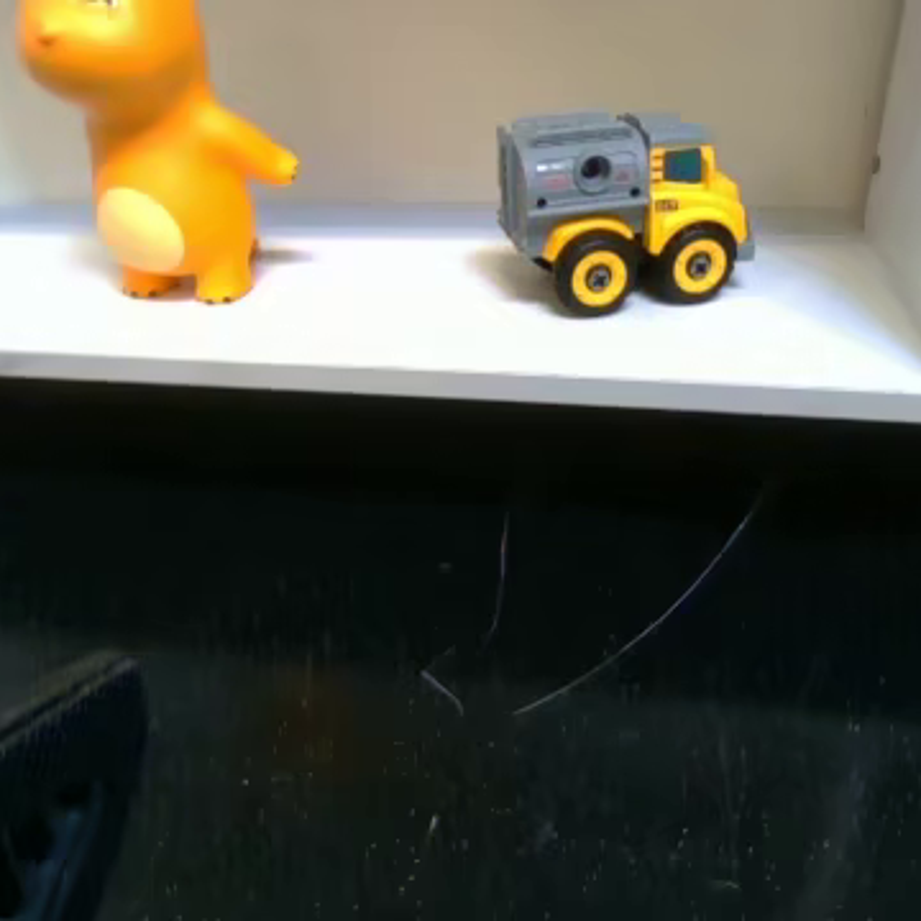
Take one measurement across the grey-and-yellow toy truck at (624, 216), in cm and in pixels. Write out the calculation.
True span ≈ 6.6 cm
Endpoints: (612, 115), (634, 288)
Apparent span = √((634 − 612)² + (288 − 115)²) = 174 px
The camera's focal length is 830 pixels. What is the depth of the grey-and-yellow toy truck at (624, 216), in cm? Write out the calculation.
Distance from the camera = focal length × true span / apparent span = 830 × 6.6 / 174 = 31.5 cm
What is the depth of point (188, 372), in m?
0.323
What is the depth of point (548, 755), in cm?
27.0
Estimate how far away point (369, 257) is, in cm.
40.5
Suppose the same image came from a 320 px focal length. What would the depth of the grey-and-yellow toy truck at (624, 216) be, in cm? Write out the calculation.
Distance from the camera = focal length × true span / apparent span = 320 × 6.6 / 174 = 12.1 cm
